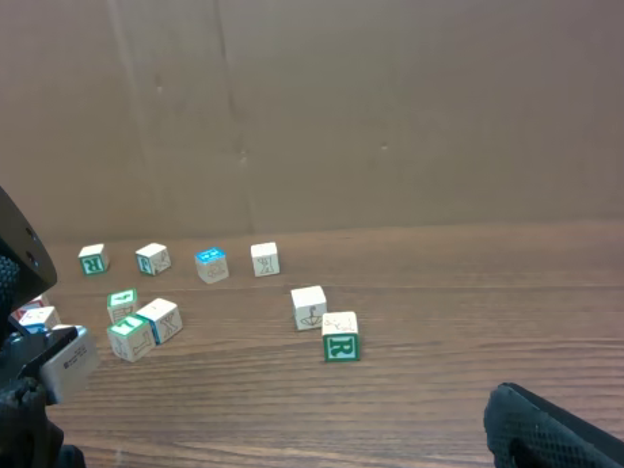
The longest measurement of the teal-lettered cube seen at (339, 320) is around 1.6 inches.
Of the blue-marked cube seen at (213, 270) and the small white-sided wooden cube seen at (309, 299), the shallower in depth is the small white-sided wooden cube.
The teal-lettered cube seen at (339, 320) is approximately 1.2 inches in width.
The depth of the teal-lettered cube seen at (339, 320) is 15.0 inches.
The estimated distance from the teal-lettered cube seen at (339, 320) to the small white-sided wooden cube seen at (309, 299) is 1.8 inches.
